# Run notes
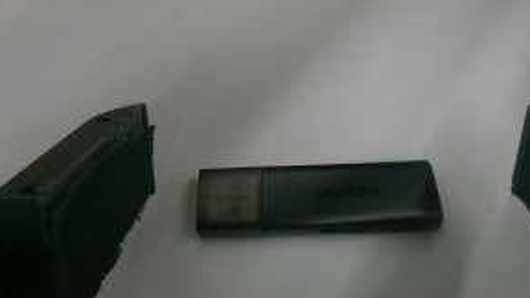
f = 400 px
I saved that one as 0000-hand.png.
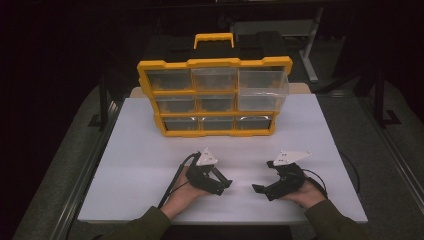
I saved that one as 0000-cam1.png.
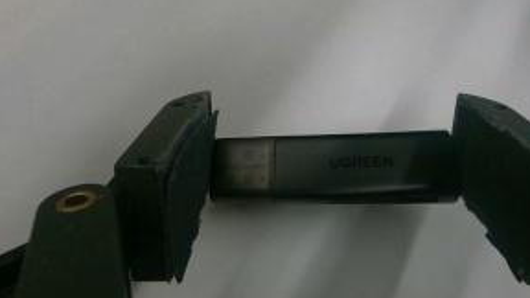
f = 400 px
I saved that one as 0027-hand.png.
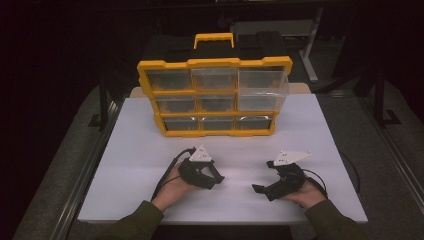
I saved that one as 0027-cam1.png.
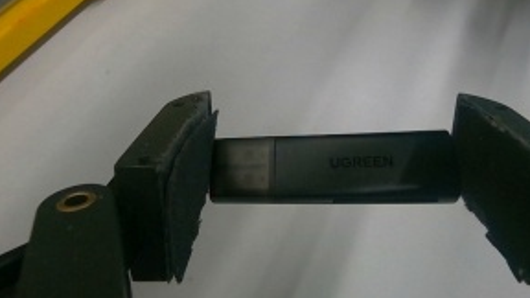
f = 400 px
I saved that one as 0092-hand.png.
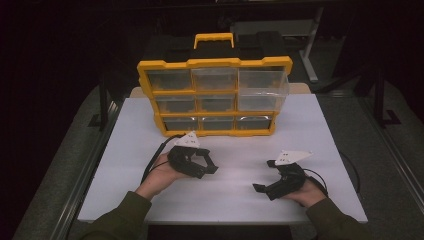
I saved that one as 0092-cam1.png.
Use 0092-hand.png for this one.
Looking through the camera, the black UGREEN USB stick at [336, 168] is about 85 mm away.
